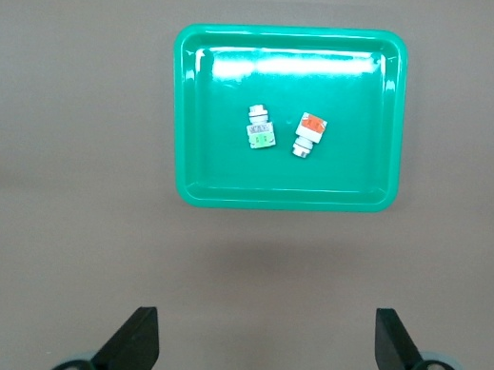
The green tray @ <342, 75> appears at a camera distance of 55 cm.
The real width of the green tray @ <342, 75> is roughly 33 cm.
